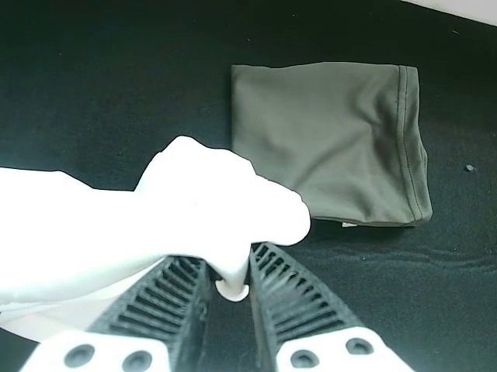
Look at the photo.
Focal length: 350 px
What's the depth of the white shirt at column 217, row 209 in this frame? Answer in a sentence.
It's roughly 0.12 metres from the lens.
How far are the white shirt at column 217, row 209 and the folded grey shirt at column 326, row 139 from each other? Answer in a sentence.
I get 0.21 metres.
How far does the folded grey shirt at column 326, row 139 lie from the point of view of this shot? Answer in a sentence.
The camera is 0.31 metres from the folded grey shirt at column 326, row 139.
Can you estimate how wide the folded grey shirt at column 326, row 139 actually is? Tell me briefly.
Around 0.17 metres, I'd say.
